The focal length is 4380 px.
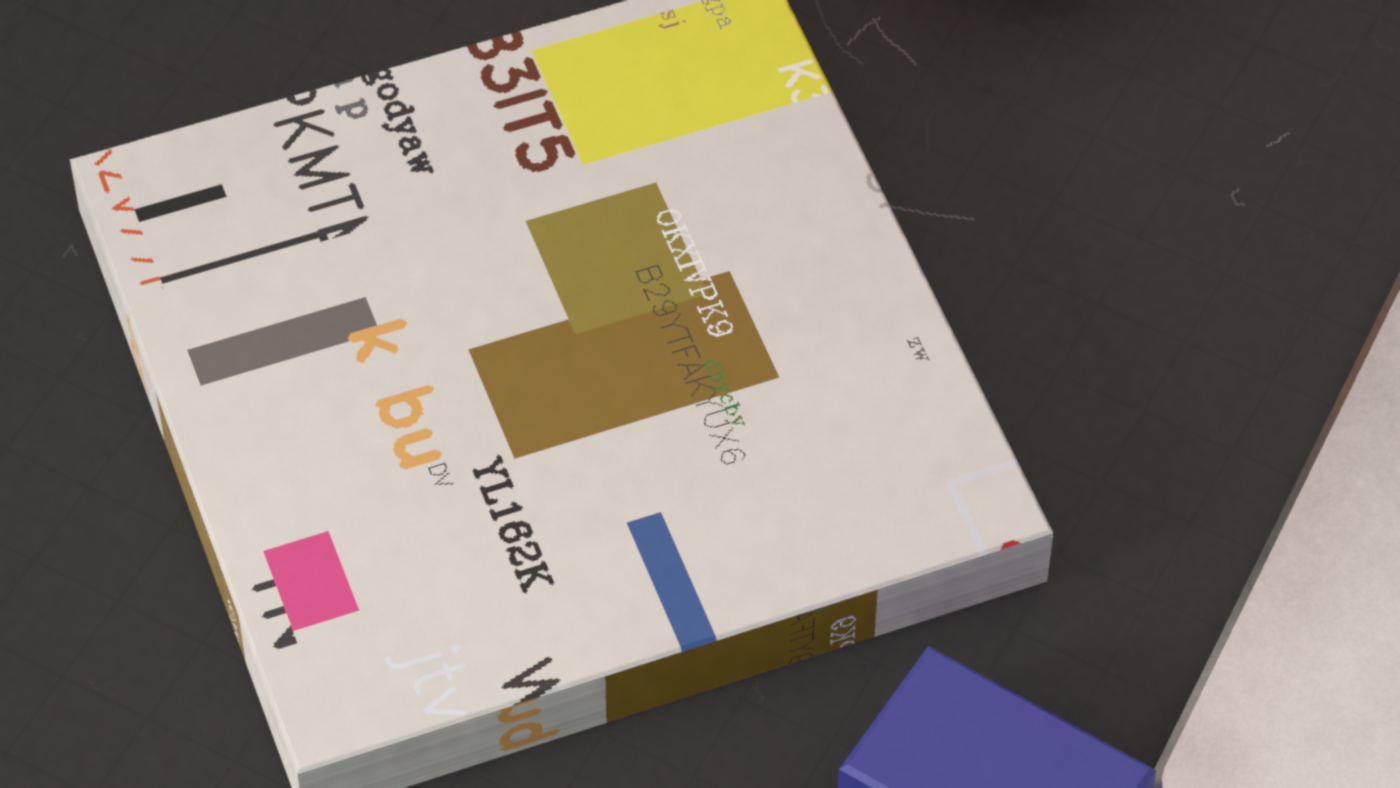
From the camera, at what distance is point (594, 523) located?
909 millimetres

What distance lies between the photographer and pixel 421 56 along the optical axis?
1005 millimetres

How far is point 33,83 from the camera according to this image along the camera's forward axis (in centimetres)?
100.0

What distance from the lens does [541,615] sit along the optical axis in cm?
89.6

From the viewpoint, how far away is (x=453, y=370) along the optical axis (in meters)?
0.931

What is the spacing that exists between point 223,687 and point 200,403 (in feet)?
0.201

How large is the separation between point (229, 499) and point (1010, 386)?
172 mm

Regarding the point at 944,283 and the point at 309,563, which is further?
the point at 944,283

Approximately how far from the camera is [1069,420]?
0.949m

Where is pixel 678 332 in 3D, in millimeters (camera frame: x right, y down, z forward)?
(-5, -13, 937)

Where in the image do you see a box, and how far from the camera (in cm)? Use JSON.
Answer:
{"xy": [550, 385], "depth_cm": 92.9}

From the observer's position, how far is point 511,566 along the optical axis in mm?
903

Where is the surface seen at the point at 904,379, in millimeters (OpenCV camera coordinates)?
(43, -3, 930)

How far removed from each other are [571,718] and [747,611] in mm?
42

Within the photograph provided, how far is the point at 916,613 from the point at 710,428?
5.8cm

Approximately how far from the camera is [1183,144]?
992mm

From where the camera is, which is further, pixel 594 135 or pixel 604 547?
pixel 594 135
